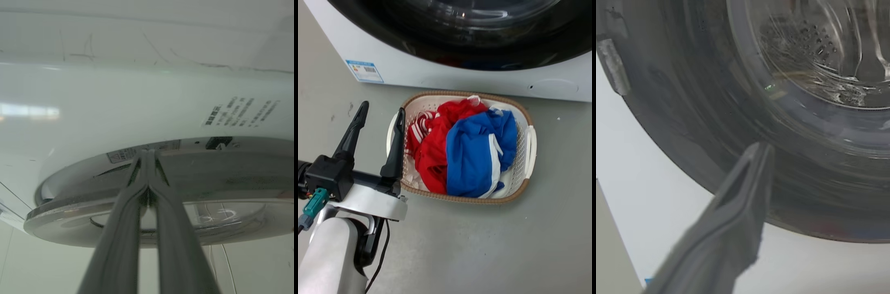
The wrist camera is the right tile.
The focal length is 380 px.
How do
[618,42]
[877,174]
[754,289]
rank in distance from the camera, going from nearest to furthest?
[618,42] → [877,174] → [754,289]

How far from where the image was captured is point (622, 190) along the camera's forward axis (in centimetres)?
46.4

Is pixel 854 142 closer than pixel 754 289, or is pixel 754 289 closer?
pixel 854 142

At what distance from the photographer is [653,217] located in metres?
0.483

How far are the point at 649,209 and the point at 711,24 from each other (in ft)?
0.764

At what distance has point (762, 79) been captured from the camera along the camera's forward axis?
0.378m

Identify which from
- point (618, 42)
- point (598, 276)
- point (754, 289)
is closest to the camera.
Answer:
point (618, 42)

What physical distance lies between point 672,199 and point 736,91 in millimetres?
158

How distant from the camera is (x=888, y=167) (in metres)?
0.379

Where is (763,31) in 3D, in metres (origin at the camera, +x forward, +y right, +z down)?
(0.360, 0.018, -0.107)

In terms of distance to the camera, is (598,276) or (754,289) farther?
(598,276)

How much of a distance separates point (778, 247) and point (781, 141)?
0.546 feet

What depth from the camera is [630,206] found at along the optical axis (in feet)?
1.564

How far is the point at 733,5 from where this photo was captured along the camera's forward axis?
0.339 meters

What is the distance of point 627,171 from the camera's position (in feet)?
1.468

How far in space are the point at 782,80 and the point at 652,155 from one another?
0.152 meters

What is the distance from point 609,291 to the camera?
2.433ft

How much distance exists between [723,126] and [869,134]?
6.05 inches

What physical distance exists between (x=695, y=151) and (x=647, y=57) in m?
0.094

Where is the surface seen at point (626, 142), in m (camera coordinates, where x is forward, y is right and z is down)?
(0.426, -0.110, -0.006)

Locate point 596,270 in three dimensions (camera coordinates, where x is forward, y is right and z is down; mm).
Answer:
(787, -249, 218)

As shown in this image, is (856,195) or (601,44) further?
(856,195)

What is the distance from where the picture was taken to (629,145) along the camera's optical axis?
428 mm
